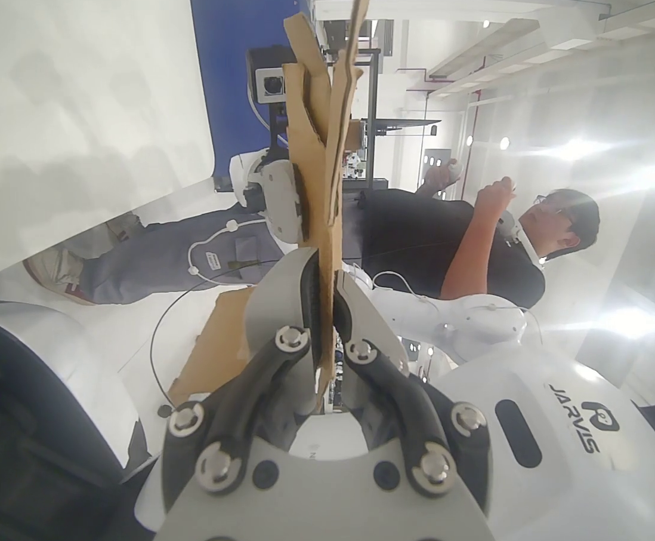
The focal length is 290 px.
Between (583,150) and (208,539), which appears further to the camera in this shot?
(583,150)

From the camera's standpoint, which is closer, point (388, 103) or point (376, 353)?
point (376, 353)

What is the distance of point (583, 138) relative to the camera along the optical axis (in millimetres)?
4688

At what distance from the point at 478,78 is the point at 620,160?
3673 mm

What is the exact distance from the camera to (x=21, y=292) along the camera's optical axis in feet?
2.506

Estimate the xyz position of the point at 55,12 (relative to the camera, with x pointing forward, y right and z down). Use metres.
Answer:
(0.254, -0.271, -0.257)

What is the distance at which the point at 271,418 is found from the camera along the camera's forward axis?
0.076 m

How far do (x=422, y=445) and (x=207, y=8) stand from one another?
2.731 ft

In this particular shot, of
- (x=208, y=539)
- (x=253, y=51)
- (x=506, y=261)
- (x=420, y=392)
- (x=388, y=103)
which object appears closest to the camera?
(x=208, y=539)

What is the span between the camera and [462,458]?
0.064 m

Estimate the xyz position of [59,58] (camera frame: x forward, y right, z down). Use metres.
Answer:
(0.266, -0.270, -0.213)

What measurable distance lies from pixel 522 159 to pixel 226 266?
6995mm

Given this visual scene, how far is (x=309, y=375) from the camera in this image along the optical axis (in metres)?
0.088

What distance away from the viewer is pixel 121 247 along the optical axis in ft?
2.934

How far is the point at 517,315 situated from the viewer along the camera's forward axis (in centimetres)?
45.2

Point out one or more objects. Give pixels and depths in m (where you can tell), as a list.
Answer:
- carton (322, 158)
- person (437, 242): 0.950 m

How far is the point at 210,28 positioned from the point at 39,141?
521 millimetres

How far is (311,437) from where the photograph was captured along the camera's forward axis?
356 mm
